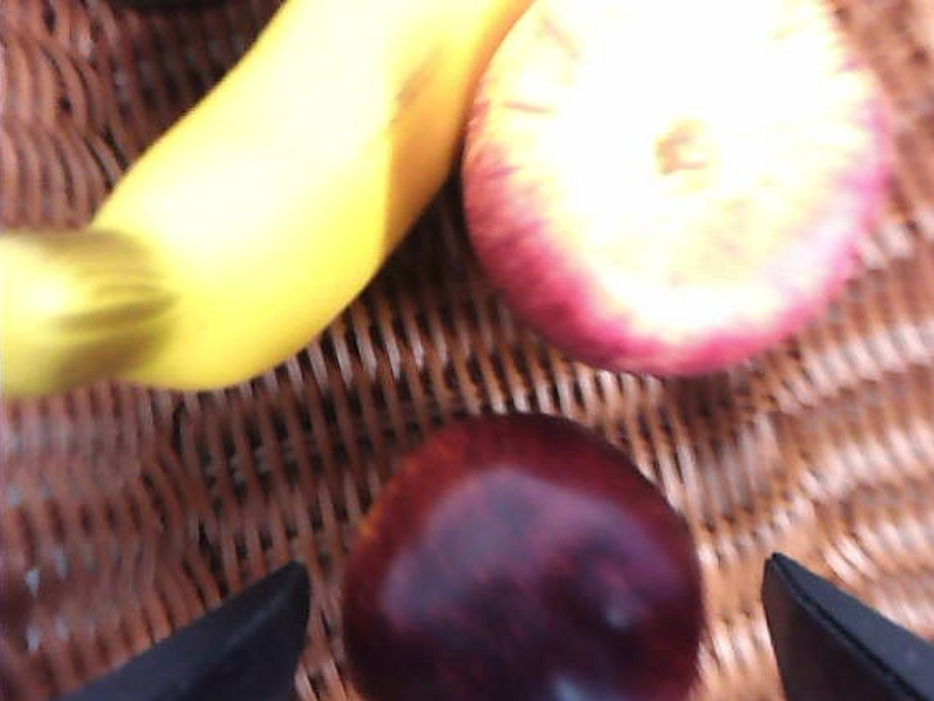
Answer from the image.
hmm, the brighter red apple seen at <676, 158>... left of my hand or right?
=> Right
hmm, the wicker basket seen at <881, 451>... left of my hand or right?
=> Right
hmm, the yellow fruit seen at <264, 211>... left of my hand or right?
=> Left
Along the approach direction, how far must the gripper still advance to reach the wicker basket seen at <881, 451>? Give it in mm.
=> 40 millimeters
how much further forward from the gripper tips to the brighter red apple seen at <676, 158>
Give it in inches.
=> 0.5 inches
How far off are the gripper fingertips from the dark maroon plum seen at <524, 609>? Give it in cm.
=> 1.7 centimeters
